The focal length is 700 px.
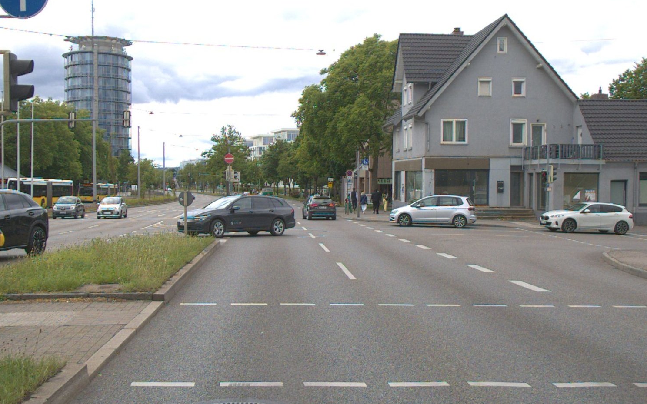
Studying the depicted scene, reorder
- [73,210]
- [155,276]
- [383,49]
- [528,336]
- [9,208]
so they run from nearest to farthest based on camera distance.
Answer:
[528,336], [155,276], [9,208], [73,210], [383,49]

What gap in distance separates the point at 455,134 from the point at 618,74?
1828 cm

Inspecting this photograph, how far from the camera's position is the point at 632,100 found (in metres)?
44.1

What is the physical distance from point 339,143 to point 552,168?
1007 inches

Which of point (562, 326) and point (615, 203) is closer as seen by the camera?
point (562, 326)

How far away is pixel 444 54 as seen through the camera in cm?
4828

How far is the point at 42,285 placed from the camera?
390 inches

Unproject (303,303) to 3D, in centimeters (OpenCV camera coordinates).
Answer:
(-28, 138, 996)

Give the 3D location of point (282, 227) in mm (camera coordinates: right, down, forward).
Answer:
(-1516, 904, 26137)

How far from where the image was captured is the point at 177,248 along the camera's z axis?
15.2 metres

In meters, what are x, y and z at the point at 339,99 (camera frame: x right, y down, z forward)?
(1.40, -8.43, 60.74)

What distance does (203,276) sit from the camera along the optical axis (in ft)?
42.2

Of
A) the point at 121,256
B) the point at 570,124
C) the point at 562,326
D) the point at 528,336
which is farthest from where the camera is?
the point at 570,124

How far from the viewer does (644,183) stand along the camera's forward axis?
4130 cm

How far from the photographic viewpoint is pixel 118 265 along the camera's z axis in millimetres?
11554

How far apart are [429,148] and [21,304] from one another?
36.6 metres

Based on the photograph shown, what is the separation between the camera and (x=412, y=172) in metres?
48.4

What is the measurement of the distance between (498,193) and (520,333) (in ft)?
123

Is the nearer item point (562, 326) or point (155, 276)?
point (562, 326)

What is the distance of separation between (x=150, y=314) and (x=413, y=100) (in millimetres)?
40629

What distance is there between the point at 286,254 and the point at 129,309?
8907 mm

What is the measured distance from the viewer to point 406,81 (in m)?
46.7

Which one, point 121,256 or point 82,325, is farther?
point 121,256
